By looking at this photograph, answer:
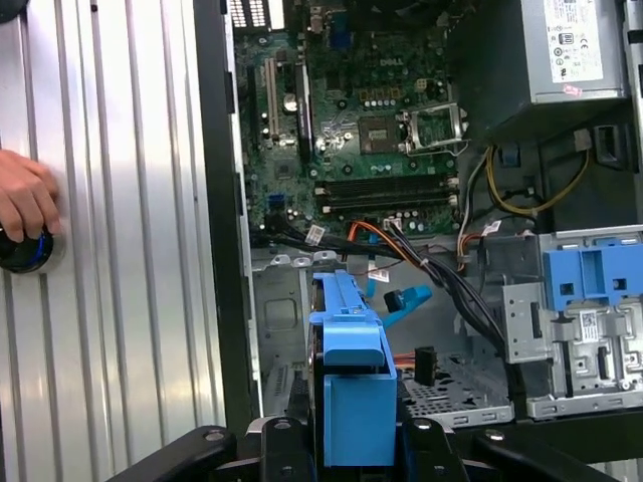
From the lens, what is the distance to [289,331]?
0.455 m

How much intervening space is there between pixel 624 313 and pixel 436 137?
253 mm

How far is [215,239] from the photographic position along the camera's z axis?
285mm

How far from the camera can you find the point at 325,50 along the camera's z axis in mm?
453

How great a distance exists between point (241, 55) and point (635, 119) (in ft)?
1.253

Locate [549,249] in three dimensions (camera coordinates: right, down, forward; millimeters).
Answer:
(181, 3, 312)

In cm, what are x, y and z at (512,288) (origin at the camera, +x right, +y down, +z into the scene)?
(15.0, 3.3, 30.7)

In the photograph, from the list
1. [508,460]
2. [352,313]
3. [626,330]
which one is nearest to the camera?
[508,460]

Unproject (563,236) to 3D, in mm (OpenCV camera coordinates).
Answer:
(188, -7, 305)

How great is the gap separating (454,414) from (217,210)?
0.756ft

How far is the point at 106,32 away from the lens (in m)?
0.462

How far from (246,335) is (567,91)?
316 millimetres

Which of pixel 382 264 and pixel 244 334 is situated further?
pixel 382 264

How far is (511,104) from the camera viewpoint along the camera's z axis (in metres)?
0.345

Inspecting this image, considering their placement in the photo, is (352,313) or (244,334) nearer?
(352,313)

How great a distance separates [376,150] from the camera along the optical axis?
45.0 cm

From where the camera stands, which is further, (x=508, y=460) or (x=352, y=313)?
(x=352, y=313)

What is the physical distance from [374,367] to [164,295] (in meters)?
0.391

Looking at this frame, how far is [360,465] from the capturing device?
4.51 inches

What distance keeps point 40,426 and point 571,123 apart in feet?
2.102

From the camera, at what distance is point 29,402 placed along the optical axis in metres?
0.442

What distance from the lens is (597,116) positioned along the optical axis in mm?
355

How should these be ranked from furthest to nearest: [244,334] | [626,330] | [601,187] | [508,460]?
[601,187] → [626,330] → [244,334] → [508,460]
